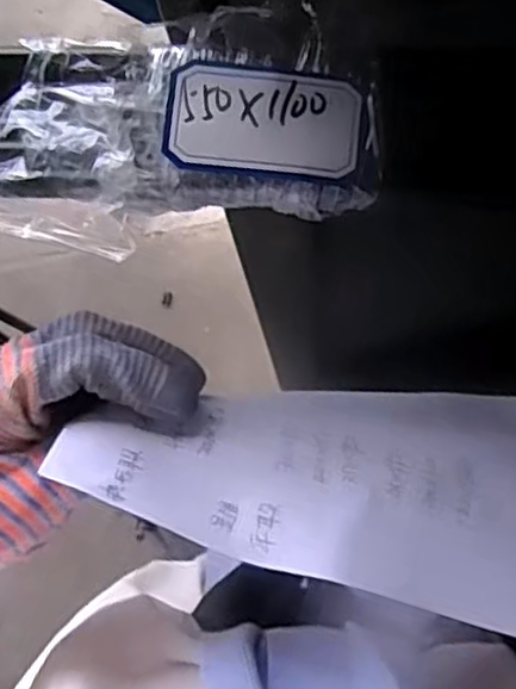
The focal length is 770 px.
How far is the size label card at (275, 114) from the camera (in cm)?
25.5
